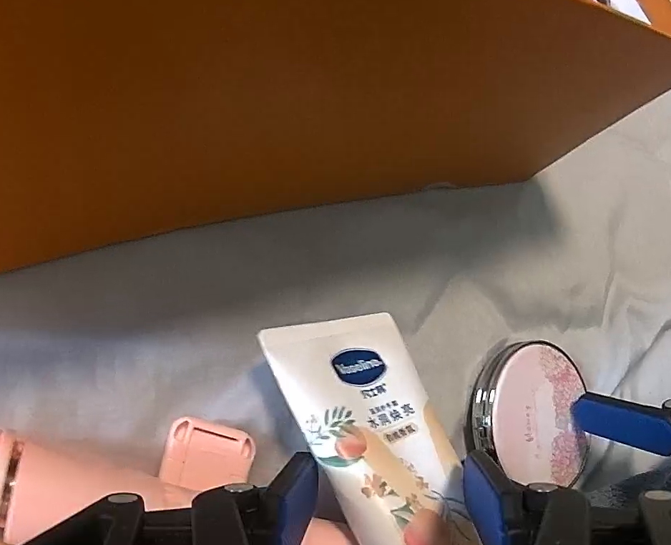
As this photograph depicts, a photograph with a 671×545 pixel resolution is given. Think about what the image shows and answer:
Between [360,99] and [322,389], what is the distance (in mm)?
82

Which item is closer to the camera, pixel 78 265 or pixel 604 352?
pixel 78 265

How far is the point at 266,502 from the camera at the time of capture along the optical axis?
102mm

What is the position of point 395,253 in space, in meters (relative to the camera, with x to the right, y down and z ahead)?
(0.024, -0.008, 0.206)

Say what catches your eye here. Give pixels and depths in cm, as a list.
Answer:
- orange container (221, 111): 11.7 cm
- white Vaseline tube (370, 433): 14.6 cm

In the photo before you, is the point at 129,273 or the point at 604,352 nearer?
the point at 129,273

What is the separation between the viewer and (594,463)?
0.702ft

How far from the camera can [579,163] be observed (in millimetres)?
280

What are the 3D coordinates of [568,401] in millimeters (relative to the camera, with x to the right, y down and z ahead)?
(103, 56, 212)

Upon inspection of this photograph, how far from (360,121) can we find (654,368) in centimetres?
22.2

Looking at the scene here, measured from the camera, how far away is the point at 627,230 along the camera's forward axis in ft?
0.918

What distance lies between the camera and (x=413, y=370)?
0.544ft

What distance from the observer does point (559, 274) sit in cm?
24.1

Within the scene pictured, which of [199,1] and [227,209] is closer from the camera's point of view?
[199,1]

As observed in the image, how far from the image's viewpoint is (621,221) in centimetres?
28.0

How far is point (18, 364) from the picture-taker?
5.47 inches

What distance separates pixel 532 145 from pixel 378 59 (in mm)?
112
